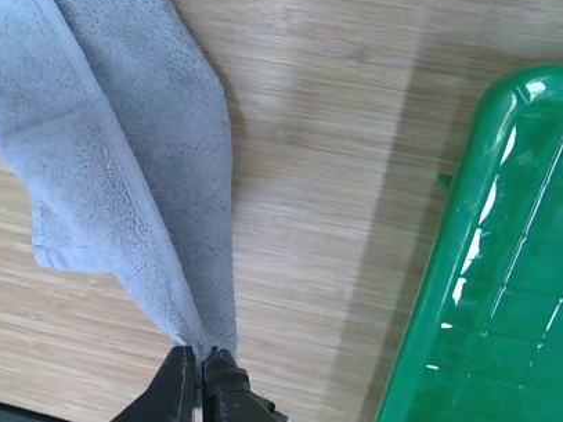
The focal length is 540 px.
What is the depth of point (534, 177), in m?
0.236
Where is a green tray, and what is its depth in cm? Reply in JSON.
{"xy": [523, 368], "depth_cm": 27.4}
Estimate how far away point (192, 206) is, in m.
0.231
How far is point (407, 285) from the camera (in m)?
0.271
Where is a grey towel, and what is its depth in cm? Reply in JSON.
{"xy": [140, 212], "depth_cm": 20.0}
